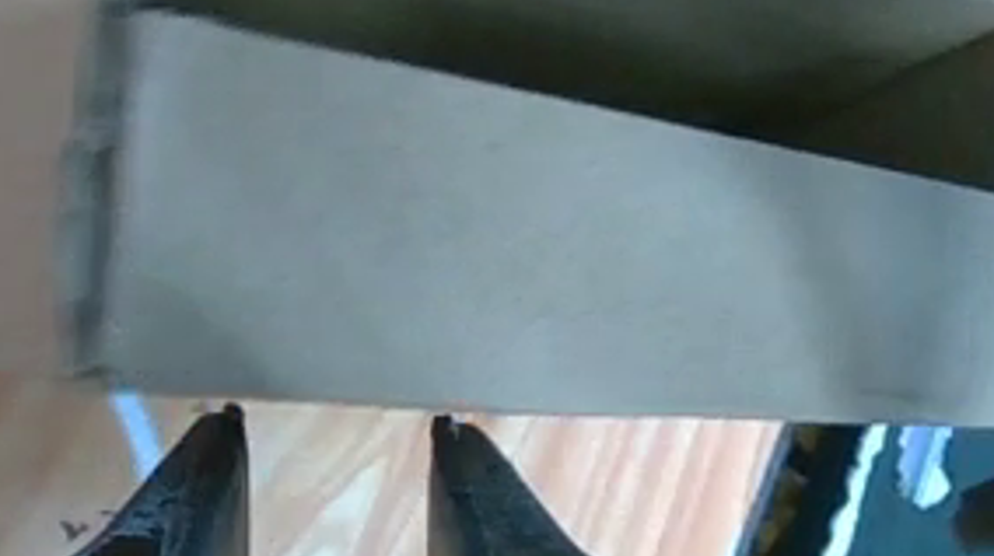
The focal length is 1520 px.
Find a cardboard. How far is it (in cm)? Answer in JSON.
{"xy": [362, 232], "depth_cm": 10.8}
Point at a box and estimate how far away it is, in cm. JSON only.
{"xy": [267, 162], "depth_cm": 10.3}
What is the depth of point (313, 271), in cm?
10.6
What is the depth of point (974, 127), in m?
0.178
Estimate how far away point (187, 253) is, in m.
0.100
